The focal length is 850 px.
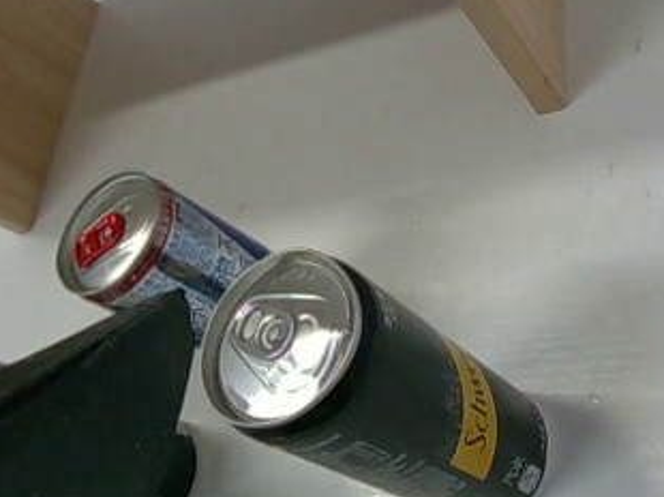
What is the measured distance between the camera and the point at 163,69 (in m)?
0.596

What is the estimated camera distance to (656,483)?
30.6 centimetres

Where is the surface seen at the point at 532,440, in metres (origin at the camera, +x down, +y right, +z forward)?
(0.073, 0.076, 0.317)

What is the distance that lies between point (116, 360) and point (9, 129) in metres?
0.523

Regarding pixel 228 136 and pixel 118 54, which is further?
pixel 118 54

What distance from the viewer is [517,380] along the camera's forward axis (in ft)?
1.166

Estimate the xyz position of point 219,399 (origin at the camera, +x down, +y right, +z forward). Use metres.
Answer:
(0.043, -0.031, 0.248)

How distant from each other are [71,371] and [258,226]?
0.371 metres

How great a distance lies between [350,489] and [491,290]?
4.29 inches

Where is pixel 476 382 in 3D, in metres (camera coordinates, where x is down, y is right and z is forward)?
(0.045, 0.049, 0.283)

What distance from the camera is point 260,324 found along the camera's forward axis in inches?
9.92

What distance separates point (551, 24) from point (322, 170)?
14.9 cm

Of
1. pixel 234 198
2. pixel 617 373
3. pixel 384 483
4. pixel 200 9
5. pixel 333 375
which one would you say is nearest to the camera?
pixel 333 375

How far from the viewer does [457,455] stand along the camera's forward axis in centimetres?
27.6

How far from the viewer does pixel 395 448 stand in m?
0.255

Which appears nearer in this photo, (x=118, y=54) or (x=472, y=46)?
(x=472, y=46)

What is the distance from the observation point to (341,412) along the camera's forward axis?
0.233 meters

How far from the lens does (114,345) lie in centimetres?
12.5

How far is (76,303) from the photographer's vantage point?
54.7 centimetres

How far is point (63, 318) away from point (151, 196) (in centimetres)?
24.9

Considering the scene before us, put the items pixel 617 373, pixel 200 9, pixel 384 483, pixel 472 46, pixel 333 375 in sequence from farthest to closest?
pixel 200 9 > pixel 472 46 > pixel 617 373 > pixel 384 483 > pixel 333 375

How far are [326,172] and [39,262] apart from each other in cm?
22.8

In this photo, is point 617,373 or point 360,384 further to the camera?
point 617,373
